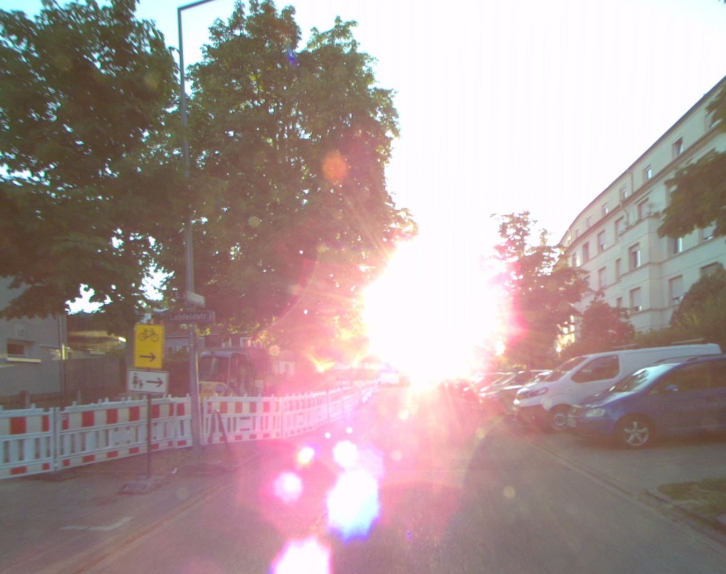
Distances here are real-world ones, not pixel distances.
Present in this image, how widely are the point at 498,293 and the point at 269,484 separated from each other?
512 inches

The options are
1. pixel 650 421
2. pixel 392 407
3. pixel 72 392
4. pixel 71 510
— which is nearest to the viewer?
pixel 71 510

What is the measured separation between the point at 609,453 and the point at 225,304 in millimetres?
17180

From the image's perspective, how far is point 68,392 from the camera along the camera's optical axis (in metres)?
16.9

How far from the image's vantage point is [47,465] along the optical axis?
28.3ft

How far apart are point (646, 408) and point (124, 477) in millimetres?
9145

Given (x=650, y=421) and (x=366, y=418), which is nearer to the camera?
(x=650, y=421)

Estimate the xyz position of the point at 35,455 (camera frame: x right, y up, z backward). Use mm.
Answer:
(-6754, -3477, -9781)

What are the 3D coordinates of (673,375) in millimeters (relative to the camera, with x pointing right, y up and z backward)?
(5617, -1584, -8543)

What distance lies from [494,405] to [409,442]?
6.34m

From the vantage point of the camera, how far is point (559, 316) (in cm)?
1702

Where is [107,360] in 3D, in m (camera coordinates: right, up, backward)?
(-8.86, -2.60, -17.11)

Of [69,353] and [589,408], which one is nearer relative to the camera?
[589,408]

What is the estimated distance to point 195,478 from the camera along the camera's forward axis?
7291 millimetres

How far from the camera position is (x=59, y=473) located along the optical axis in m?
7.25

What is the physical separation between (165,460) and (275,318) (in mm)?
14879

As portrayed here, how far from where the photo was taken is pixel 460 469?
25.4ft

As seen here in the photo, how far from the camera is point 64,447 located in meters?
10.7

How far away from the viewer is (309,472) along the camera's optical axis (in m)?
8.18

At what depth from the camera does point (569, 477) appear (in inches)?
275

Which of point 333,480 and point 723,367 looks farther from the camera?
point 723,367

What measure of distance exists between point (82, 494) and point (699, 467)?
9250mm

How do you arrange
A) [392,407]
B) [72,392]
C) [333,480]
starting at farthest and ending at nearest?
[392,407]
[72,392]
[333,480]
